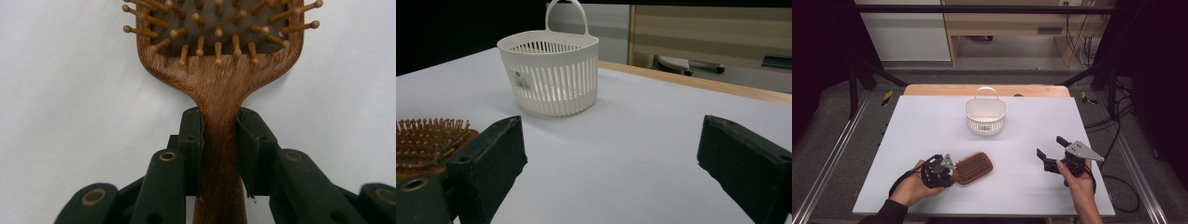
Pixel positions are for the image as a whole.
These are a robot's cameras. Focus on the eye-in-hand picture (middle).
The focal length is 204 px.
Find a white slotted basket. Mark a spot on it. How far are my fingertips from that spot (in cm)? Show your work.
Where the fingertips would meet: at (609, 123), depth: about 11.2 cm
White slotted basket: at (549, 75), depth: about 26.5 cm
Forward = object depth - fingertip depth = 26.5 - 11.2 = 15.3 cm
Right of the fingertips: about -6.6 cm
Down from the fingertips: about -5.5 cm
Total distance = sqrt(forward^2 + right^2 + down^2) = sqrt(15.3^2 + (-6.6)^2 + (-5.5)^2) = 17.5 cm
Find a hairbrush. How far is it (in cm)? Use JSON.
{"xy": [428, 140], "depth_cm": 23.7}
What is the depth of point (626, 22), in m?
1.403
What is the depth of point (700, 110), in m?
0.308
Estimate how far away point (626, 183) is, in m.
0.204
